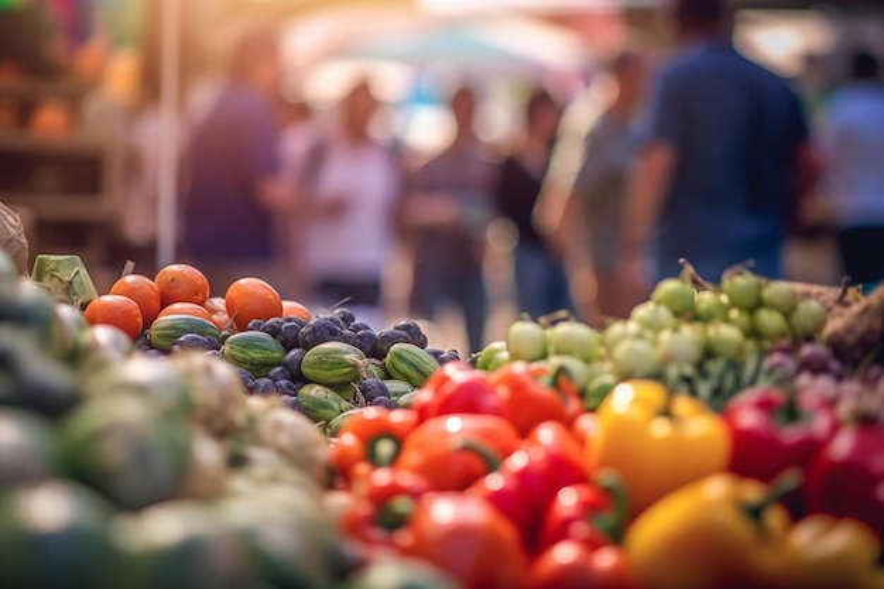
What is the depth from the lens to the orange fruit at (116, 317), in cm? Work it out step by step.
Edge pixels: (85, 308), (142, 329)
Actual size across the line of sight ≈ 14.0 cm
Size in the image = √((142 − 85)² + (329 − 308)²) = 61 px
Focal length ≈ 1440 px
Depth = focal length × actual size / size in the image = 1440 × 14.0 / 61 = 330.5 cm
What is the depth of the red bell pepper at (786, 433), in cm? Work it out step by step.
Edge pixels: (727, 422), (837, 422)
Actual size across the line of sight ≈ 16.3 cm
Size in the image = 837 − 727 = 110 px
Depth = focal length × actual size / size in the image = 1440 × 16.3 / 110 = 213.4 cm
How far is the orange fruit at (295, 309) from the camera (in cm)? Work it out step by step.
Edge pixels: (282, 310), (311, 314)
Actual size across the line of sight ≈ 7.8 cm
Size in the image = √((311 − 282)² + (314 − 310)²) = 29 px
Depth = focal length × actual size / size in the image = 1440 × 7.8 / 29 = 387.3 cm
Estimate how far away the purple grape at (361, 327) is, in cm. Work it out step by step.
Edge pixels: (348, 328), (369, 325)
Actual size across the line of sight ≈ 5.4 cm
Size in the image = √((369 − 348)² + (328 − 325)²) = 21 px
Depth = focal length × actual size / size in the image = 1440 × 5.4 / 21 = 370.3 cm
